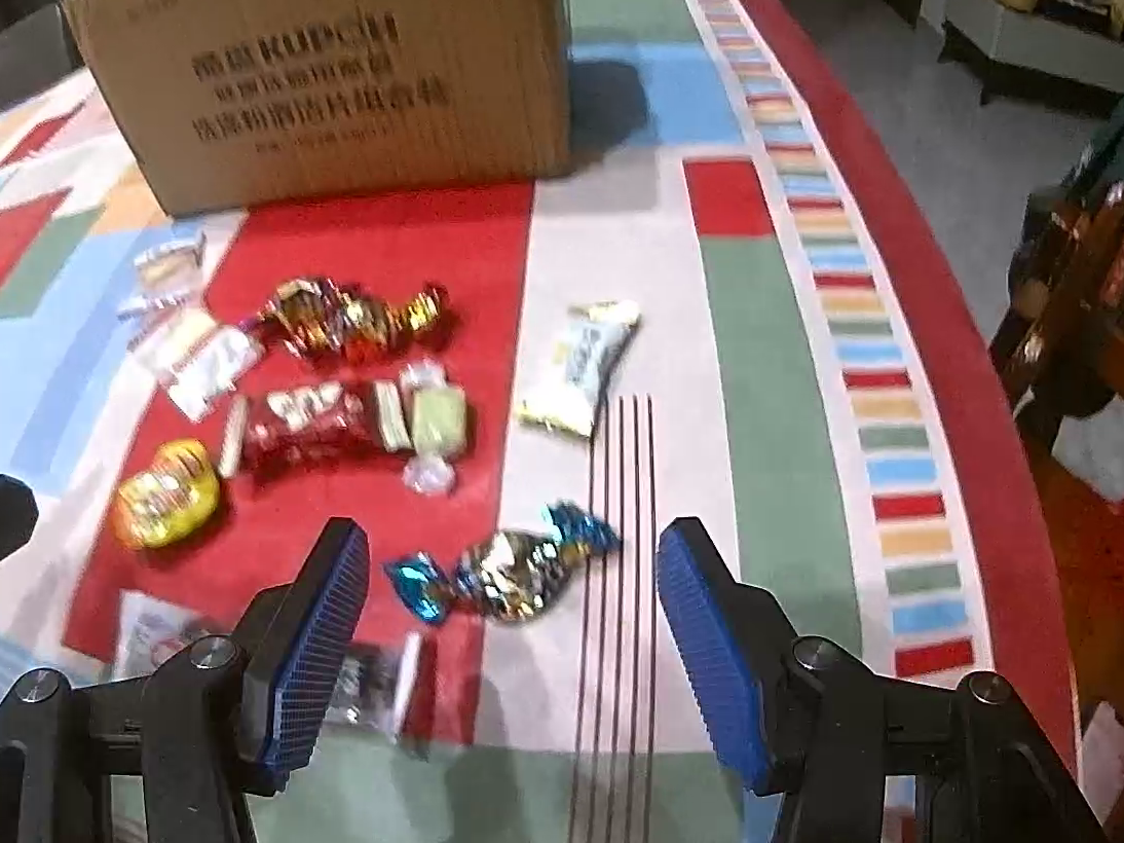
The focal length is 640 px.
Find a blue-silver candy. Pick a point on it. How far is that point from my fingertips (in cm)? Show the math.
Where the fingertips would meet: pixel (518, 533), depth ≈ 12.9 cm
Blue-silver candy: pixel (512, 576), depth ≈ 16.3 cm
Ahead = object depth - fingertip depth = 16.3 - 12.9 = 3.4 cm
Right of the fingertips ≈ -0.1 cm
Down from the fingertips ≈ 2.2 cm
Total distance = √(ahead² + right² + down²) = √(3.4² + (-0.1)² + 2.2²) = 4.1 cm
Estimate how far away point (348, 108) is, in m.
0.267
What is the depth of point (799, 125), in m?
0.302
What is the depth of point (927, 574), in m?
0.152
